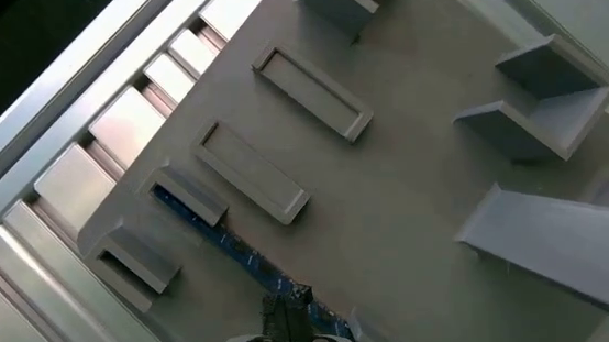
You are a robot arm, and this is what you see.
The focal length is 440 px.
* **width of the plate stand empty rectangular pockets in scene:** 2 centimeters
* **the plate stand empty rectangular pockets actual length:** 6 centimeters
